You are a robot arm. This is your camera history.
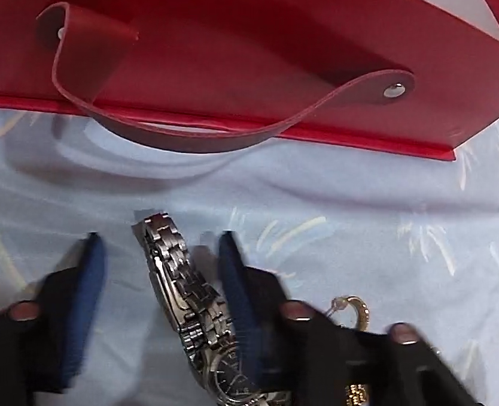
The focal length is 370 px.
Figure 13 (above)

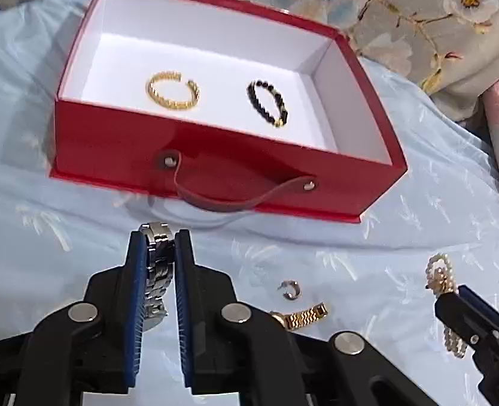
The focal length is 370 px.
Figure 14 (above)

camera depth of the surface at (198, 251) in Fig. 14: 303 millimetres.
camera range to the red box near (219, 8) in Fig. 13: 100 millimetres.
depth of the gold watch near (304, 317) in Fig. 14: 298 millimetres.
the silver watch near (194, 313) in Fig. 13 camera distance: 122 millimetres.
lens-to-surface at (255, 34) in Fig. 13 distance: 111 millimetres.
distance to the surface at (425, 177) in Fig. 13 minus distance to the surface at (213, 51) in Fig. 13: 83 millimetres.
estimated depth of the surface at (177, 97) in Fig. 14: 399 millimetres.
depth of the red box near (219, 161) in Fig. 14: 297 millimetres.
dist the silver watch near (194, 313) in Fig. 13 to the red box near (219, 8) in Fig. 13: 99 millimetres.
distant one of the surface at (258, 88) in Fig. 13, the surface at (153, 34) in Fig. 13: The surface at (258, 88) in Fig. 13.
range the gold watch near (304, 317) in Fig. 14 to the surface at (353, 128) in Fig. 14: 240 millimetres.
